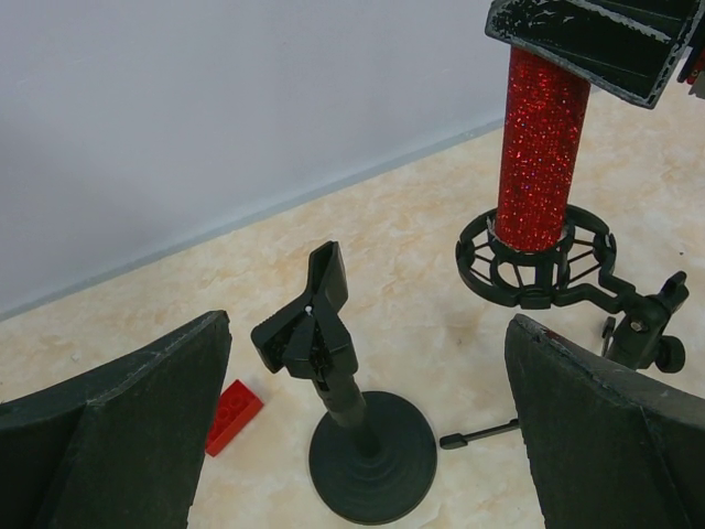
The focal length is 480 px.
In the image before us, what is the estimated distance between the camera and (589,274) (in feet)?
0.954

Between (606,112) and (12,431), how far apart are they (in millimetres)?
717

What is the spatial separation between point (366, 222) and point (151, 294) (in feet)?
0.895

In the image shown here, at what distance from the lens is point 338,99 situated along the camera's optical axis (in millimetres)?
578

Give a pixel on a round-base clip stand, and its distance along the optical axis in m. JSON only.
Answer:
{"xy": [350, 408], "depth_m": 0.300}

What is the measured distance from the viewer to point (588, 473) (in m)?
0.091

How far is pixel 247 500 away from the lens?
1.344 feet

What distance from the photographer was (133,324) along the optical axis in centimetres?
55.1

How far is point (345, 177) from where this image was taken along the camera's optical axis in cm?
65.7

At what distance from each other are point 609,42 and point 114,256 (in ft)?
2.009

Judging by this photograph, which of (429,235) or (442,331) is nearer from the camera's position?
(442,331)

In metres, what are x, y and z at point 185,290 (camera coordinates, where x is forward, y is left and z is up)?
(0.568, 0.198, -0.031)

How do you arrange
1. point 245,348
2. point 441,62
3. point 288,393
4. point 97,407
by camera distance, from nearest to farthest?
point 97,407
point 288,393
point 245,348
point 441,62

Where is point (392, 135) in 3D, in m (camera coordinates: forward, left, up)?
(0.643, -0.055, 0.175)

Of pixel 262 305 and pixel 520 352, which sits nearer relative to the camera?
pixel 520 352

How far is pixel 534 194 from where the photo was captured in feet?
0.838

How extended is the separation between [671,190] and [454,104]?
0.284 m

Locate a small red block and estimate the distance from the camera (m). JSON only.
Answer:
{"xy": [234, 416], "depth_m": 0.442}

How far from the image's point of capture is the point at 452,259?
0.524m
